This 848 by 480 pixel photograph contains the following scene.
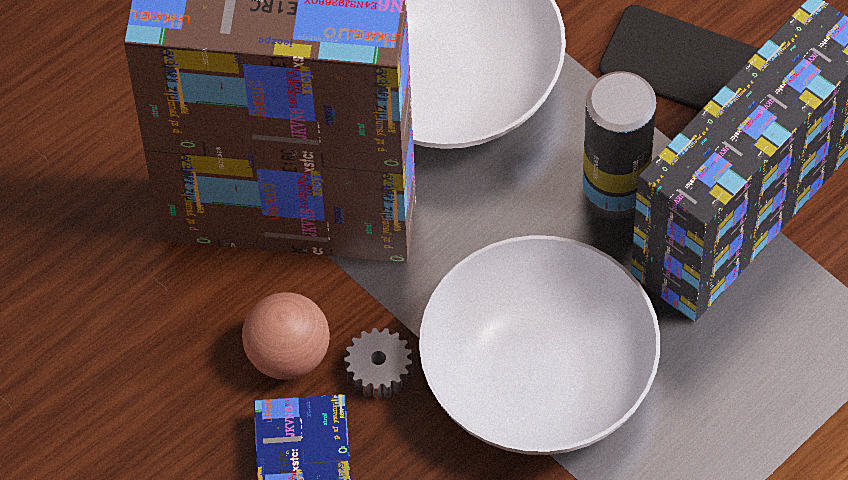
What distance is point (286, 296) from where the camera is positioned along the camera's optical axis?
2.58 m

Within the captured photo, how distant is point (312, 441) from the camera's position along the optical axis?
8.399 ft

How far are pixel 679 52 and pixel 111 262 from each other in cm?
48.6

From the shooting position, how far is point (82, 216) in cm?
268.7

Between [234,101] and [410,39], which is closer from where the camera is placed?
[234,101]

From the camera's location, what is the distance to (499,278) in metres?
2.62

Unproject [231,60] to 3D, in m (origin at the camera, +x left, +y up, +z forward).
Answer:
(0.137, 0.127, 2.415)

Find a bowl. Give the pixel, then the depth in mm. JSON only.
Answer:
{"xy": [480, 66], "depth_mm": 2738}

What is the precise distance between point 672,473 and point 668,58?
36.1 cm

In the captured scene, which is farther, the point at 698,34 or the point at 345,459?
the point at 698,34

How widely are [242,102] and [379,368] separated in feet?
0.84

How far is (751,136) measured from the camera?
2.52 meters

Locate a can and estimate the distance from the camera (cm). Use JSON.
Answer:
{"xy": [617, 138], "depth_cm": 257.2}

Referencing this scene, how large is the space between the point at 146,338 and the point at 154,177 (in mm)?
135

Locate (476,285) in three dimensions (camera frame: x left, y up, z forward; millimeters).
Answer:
(-40, -35, 2617)

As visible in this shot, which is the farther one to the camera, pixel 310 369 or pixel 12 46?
pixel 12 46

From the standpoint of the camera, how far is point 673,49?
273.8cm

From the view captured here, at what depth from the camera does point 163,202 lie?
261.7 centimetres

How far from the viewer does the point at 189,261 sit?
2.67 m
